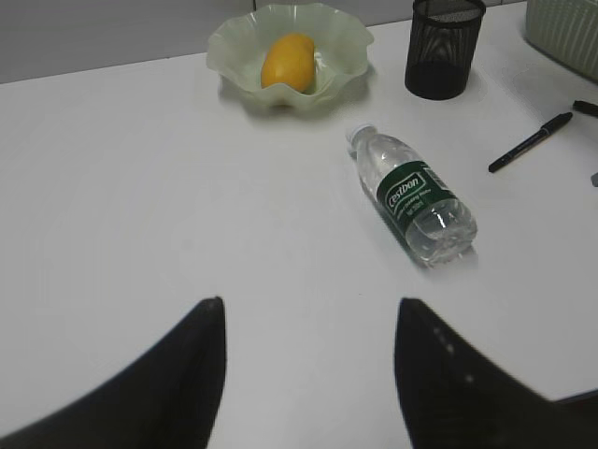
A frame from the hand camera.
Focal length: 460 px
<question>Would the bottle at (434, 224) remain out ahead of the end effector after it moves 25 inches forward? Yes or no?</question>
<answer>no</answer>
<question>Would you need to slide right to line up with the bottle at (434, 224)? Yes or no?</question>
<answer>yes</answer>
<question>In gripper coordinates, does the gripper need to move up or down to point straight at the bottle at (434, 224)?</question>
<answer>down</answer>
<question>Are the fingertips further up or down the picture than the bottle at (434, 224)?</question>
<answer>down</answer>
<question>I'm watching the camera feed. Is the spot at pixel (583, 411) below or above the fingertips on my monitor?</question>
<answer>below</answer>
